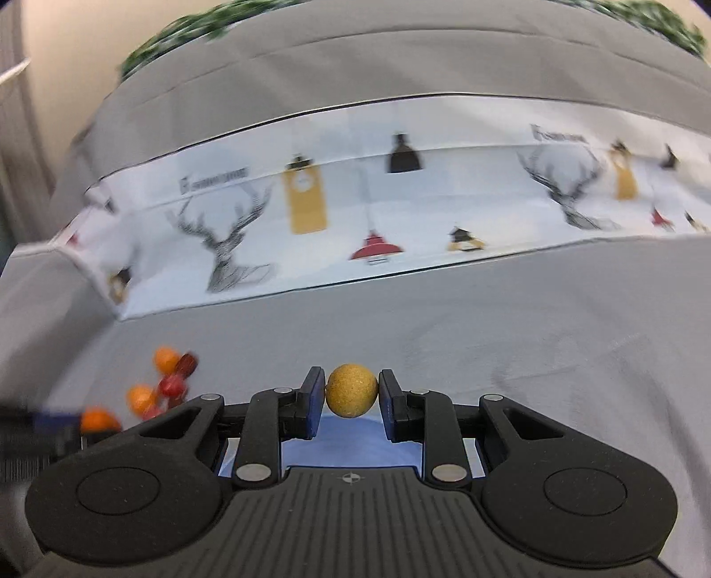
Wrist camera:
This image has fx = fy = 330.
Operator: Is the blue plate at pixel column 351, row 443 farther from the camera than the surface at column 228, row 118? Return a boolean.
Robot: false
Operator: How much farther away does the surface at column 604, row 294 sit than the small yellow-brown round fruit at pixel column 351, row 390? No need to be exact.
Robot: 21 cm
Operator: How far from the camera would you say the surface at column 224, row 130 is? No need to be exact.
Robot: 48 cm
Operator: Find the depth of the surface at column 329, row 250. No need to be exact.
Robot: 51 cm
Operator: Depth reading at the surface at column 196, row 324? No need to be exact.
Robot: 43 cm
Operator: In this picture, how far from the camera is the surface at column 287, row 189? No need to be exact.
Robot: 52 cm
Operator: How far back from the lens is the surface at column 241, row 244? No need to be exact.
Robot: 53 cm
